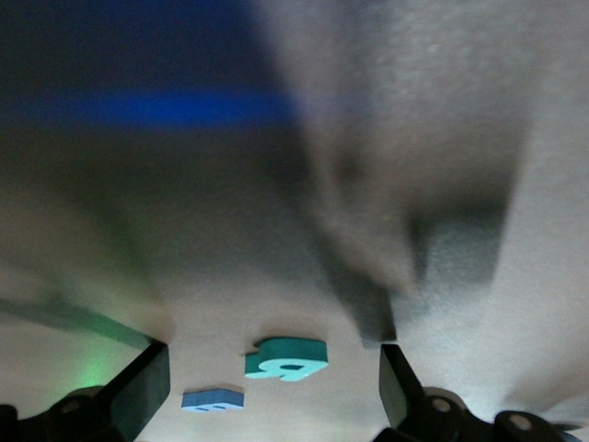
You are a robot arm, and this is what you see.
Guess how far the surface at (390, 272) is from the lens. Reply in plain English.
Around 0.093 metres.
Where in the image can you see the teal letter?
(286, 358)
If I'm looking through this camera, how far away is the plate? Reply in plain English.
This image doesn't seem to have a plate in it.
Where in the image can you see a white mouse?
The camera can't see the white mouse from here.
